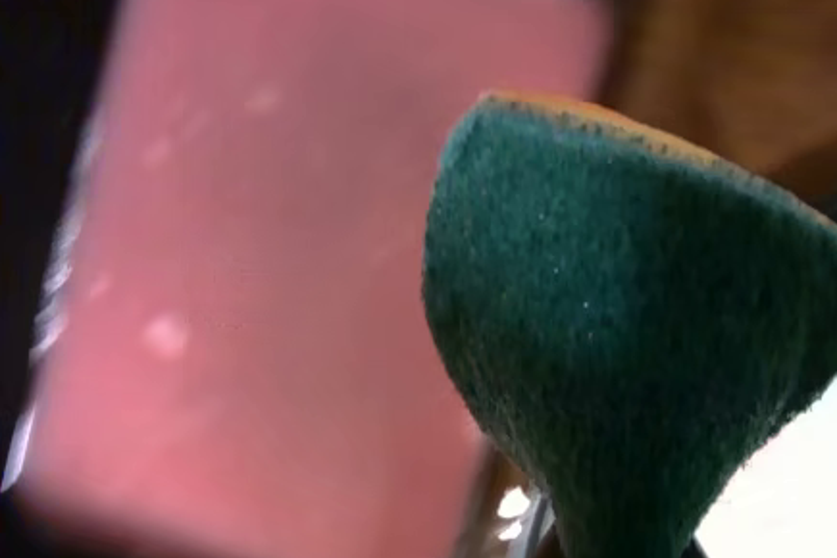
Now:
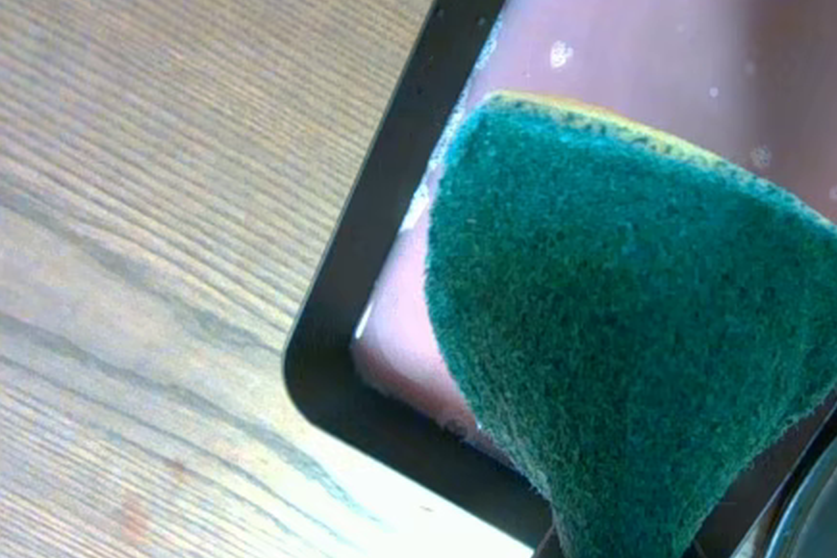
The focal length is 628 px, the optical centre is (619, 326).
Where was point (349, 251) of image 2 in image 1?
out of view
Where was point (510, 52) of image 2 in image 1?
[116, 145]
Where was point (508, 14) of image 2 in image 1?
[104, 106]
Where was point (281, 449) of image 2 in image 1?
out of view
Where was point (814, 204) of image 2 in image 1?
hidden
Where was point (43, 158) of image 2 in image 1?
out of view
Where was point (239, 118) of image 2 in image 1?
out of view
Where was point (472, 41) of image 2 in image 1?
[58, 140]
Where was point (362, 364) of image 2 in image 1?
[29, 514]
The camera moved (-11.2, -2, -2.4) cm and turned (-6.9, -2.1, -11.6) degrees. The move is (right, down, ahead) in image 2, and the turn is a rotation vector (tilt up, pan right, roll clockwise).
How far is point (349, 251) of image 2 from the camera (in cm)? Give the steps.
In image 1: out of view, so can't triangulate
Depth by eye ≈ 23.7 cm
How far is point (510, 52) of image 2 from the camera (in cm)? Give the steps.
In image 1: (116, 145)
Lens distortion: too large to triangulate
Depth by eye ≈ 24.1 cm
